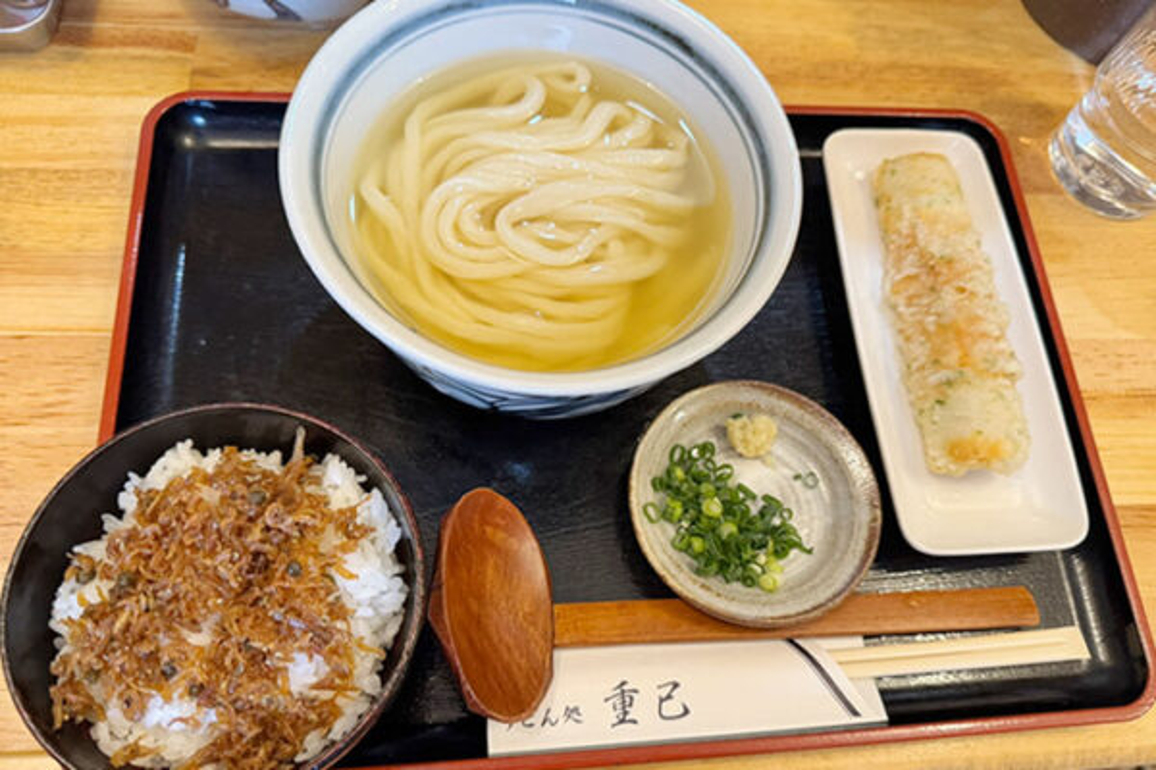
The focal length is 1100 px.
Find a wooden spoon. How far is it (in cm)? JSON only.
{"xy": [528, 622], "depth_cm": 34.7}
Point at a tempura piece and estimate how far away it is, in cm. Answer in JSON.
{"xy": [948, 322], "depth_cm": 41.4}
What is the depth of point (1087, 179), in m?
0.469
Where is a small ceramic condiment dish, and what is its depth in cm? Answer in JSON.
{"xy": [781, 474], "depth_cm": 39.7}
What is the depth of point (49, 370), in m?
0.387
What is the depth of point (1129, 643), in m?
0.382
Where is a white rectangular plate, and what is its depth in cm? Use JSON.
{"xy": [916, 487], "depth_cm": 39.3}
